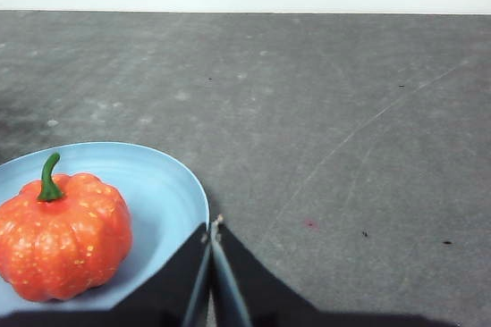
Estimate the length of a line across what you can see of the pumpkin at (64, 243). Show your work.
Physical size ~ 7.8 cm
Endpoints: (36, 180), (85, 291)
Size in the image = sqrt((85 - 36)**2 + (291 - 180)**2) = 121 px
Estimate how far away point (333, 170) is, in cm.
34.3
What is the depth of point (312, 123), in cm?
40.7
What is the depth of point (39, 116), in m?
0.45
